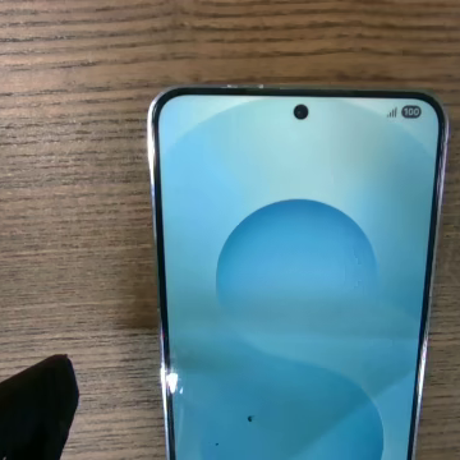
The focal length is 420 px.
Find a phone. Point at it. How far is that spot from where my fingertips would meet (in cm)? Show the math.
Where the fingertips would meet: at (276, 377), depth ≈ 9.5 cm
Phone: at (298, 171), depth ≈ 9.9 cm
Ahead = object depth - fingertip depth = 9.9 - 9.5 = 0.4 cm
Right of the fingertips ≈ 0.5 cm
Down from the fingertips ≈ -4.8 cm
Total distance = √(ahead² + right² + down²) = √(0.4² + 0.5² + (-4.8)²) = 4.8 cm
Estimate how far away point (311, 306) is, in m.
0.107
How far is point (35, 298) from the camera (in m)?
0.110
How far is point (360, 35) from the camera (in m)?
0.101
